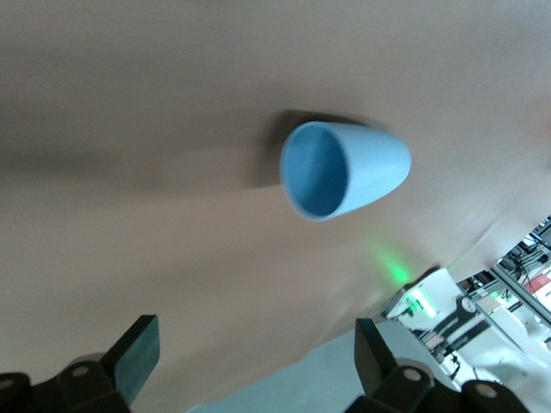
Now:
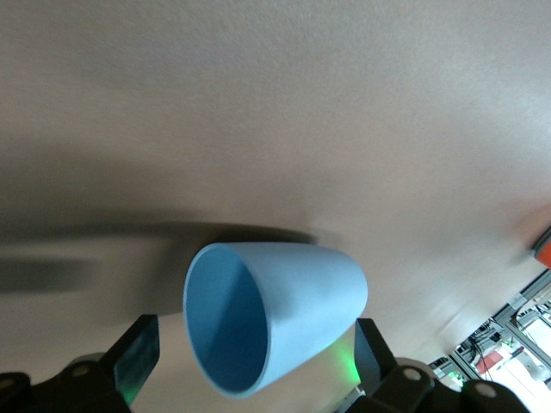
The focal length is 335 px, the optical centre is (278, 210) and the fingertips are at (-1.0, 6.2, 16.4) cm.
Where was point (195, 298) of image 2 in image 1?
[294, 160]
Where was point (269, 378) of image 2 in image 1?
[345, 208]
